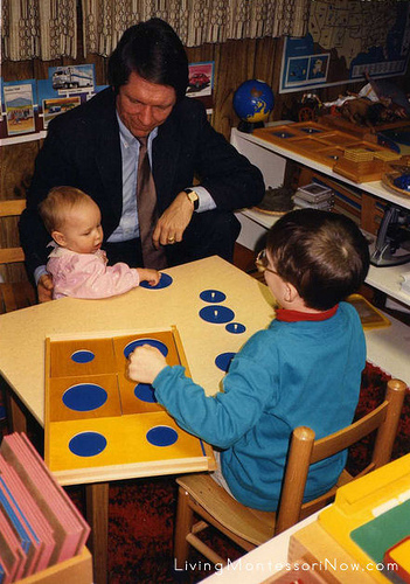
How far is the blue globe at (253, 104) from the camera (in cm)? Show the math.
Edge pixels: (253, 79), (253, 124)
True span ~ 21.9 cm
Span in the image = 124 - 79 = 45 px
Focal length ~ 570 px
Depth = focal length * true span / span in the image = 570 * 21.9 / 45 = 277.4 cm
